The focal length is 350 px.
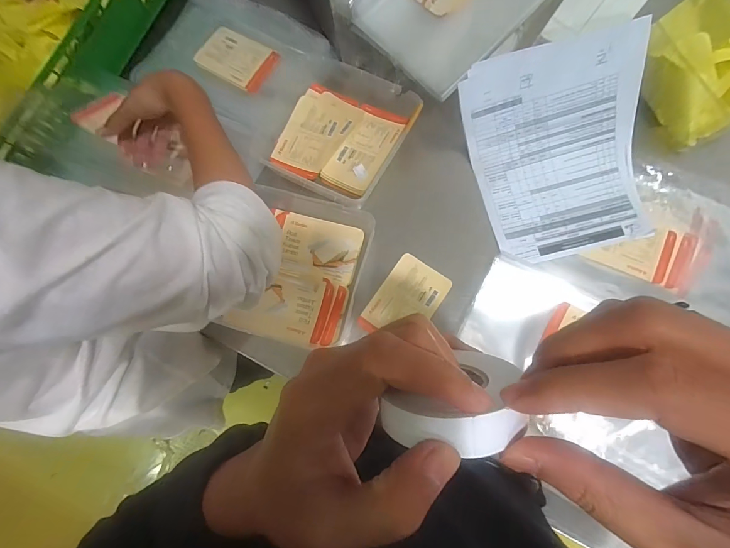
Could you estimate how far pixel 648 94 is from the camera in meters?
0.524

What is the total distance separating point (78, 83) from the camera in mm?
554

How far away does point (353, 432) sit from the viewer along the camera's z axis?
17.7cm

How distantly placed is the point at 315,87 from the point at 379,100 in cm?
10.7

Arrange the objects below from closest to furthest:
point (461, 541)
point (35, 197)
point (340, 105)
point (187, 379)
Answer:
point (35, 197) → point (461, 541) → point (187, 379) → point (340, 105)

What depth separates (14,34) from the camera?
567mm

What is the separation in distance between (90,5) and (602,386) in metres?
0.788

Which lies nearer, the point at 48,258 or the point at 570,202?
the point at 48,258

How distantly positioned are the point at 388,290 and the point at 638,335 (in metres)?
0.406

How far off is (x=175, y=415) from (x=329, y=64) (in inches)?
22.27

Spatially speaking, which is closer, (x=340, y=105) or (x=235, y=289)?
(x=235, y=289)

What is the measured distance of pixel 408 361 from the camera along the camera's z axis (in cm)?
12.7

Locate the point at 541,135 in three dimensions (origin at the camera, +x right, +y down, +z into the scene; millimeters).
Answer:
(260, -205, 521)

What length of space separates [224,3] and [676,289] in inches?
33.40

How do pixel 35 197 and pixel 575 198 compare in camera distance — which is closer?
pixel 35 197

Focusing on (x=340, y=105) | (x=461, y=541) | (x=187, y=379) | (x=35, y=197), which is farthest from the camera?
(x=340, y=105)

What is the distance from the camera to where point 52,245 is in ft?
0.679

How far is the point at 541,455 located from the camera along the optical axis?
0.126m

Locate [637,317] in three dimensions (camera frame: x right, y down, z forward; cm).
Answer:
(8.7, 1.4, 11.2)

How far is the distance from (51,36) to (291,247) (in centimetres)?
53.0

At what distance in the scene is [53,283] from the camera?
220 millimetres

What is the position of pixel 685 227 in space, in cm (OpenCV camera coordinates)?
(45.1, -6.5, 49.6)

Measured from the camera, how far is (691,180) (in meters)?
0.512
